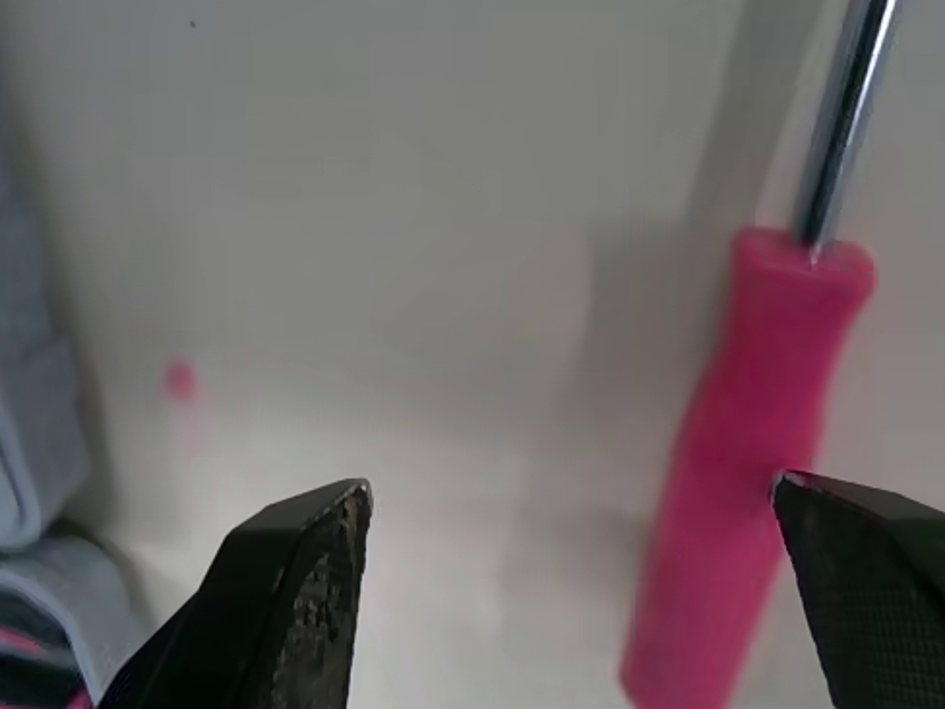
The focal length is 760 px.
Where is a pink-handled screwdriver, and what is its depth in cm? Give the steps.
Location: (800, 285)
Endpoints: (725, 326), (837, 358)
Span in the image = √((837 − 725)² + (358 − 326)²) = 116 px
Real span ≈ 1.5 cm
Depth = focal length × real span / span in the image = 760 × 1.5 / 116 = 9.8 cm
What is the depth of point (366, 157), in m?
0.107
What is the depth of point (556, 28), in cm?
9.4
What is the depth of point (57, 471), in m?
0.138
